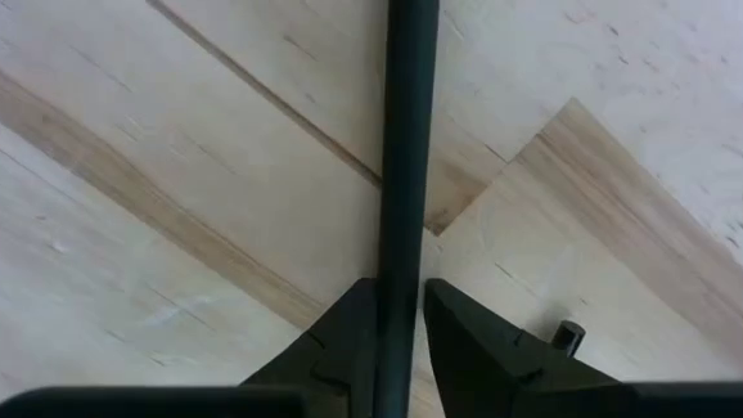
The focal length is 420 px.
Question: Where's the thin dark pen located at column 408, row 167 relative to you, gripper frame, all three ways?
Answer: 0.3 cm to the left / 3.9 cm up / 1.9 cm back

